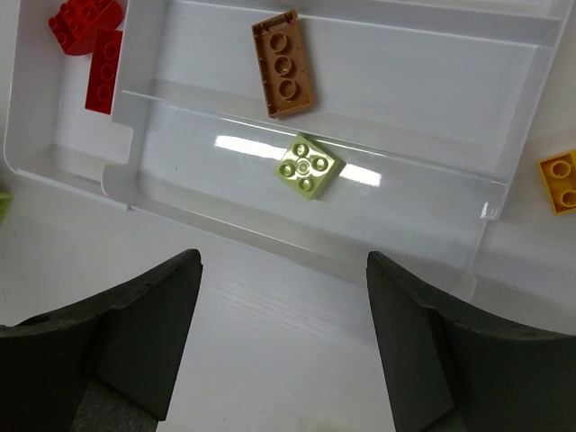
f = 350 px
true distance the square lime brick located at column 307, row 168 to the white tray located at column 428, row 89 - 90 mm
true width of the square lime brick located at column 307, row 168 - 34 mm
